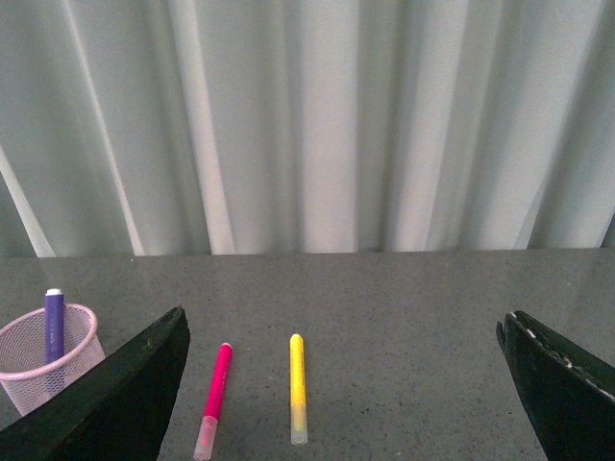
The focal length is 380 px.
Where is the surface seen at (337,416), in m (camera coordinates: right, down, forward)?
(0.030, 0.181, 0.381)

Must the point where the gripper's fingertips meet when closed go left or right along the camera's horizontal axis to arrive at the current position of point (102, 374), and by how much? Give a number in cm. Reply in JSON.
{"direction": "left", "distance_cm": 4.7}

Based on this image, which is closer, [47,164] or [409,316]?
[409,316]

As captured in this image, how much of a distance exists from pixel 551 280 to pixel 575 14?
360 millimetres

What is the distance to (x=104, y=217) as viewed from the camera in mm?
682

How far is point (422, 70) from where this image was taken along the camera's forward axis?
51.9cm

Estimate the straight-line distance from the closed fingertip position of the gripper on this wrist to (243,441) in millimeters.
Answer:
318

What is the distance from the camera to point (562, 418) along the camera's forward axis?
78 mm

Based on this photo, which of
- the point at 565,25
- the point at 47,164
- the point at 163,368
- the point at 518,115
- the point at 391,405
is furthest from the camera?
the point at 47,164

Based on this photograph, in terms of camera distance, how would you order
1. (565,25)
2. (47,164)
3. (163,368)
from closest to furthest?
(163,368) → (565,25) → (47,164)

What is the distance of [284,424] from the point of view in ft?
1.226

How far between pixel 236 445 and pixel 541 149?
0.559 m

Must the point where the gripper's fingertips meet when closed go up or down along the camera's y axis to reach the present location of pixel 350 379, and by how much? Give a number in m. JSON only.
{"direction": "down", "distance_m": 0.137}

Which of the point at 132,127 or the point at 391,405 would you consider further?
the point at 132,127

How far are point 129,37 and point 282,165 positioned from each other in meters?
0.274

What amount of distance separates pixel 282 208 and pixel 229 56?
0.843 feet

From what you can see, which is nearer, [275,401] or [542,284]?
[275,401]

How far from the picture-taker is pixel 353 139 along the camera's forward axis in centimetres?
55.4

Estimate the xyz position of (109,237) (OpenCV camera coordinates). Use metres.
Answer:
(-0.367, 0.005, 0.703)

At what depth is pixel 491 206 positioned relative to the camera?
0.630 meters

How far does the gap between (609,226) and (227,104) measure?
65.6cm

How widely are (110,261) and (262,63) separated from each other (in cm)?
40.1

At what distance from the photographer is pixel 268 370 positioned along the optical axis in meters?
0.432

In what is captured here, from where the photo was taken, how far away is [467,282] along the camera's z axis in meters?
0.572

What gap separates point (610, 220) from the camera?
0.634 metres

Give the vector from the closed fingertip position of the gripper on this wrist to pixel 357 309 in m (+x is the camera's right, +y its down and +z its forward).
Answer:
(0.060, 0.079, 0.421)

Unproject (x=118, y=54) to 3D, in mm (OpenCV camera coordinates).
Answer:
(-248, -238, 498)
